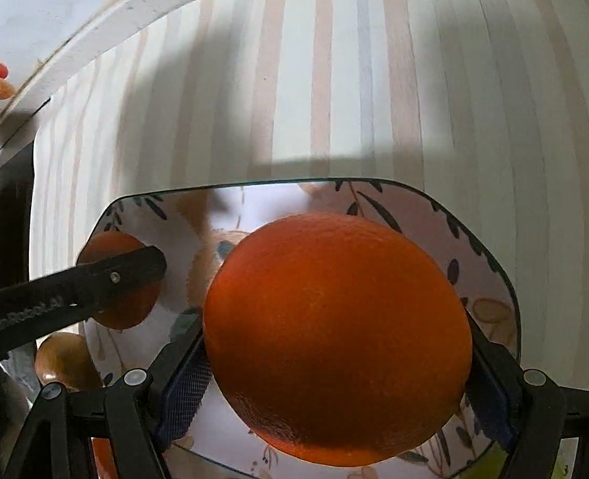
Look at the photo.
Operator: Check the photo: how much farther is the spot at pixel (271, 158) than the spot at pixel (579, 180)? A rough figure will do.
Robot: 68mm
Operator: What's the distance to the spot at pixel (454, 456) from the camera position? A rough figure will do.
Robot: 109mm
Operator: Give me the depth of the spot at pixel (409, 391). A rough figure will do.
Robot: 71mm
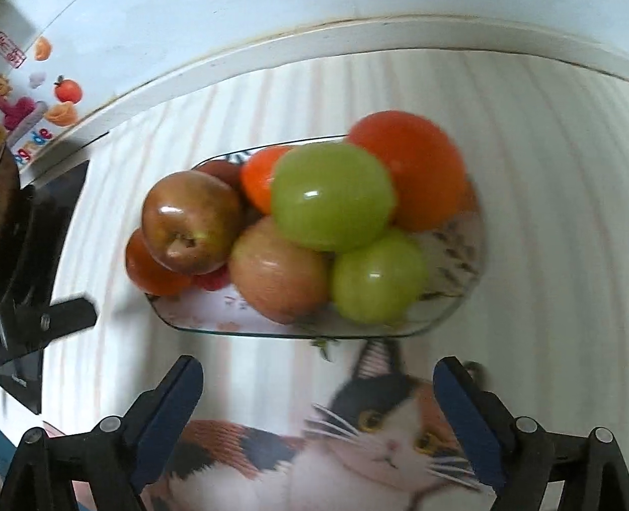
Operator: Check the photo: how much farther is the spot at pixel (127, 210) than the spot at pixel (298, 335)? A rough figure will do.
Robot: 132mm
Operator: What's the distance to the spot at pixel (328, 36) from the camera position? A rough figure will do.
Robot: 306mm
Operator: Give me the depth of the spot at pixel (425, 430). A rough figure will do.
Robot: 173mm
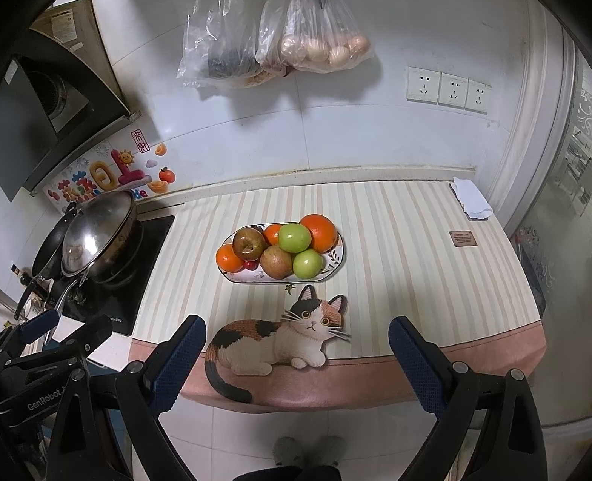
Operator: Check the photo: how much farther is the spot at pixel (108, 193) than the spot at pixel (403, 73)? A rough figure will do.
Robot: 134mm
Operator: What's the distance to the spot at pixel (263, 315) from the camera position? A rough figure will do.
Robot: 436mm
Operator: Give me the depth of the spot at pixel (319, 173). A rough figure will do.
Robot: 642mm
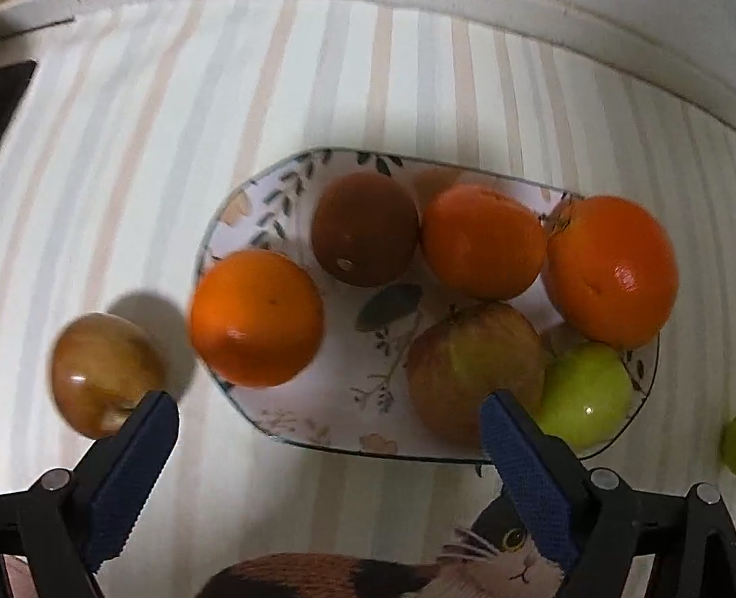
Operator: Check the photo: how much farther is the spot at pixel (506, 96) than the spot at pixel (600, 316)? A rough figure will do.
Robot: 92mm
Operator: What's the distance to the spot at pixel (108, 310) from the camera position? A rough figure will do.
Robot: 213mm
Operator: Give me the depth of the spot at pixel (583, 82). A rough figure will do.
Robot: 292mm
